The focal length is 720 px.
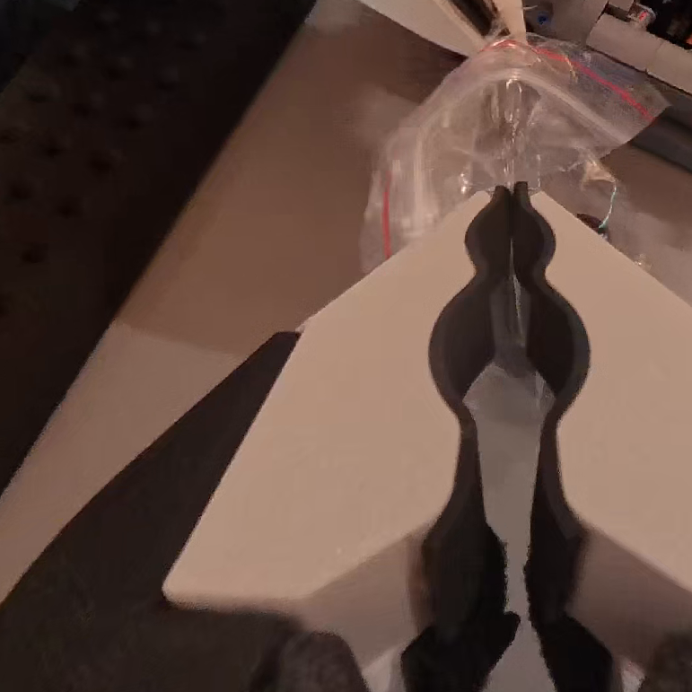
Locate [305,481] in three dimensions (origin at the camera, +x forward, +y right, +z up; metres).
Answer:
(0.079, -0.002, -0.014)

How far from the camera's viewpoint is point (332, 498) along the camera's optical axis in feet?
0.253

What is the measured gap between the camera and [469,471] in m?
0.077

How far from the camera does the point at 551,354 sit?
104 mm

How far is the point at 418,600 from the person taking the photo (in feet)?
0.244

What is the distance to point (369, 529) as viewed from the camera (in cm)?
7.3

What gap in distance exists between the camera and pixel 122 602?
72 mm

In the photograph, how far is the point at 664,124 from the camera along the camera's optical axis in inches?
9.53

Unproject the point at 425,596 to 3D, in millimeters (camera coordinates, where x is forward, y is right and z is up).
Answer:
(74, 9, -24)

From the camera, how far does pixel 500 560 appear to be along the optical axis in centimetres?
22.3

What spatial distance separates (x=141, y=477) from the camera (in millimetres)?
83
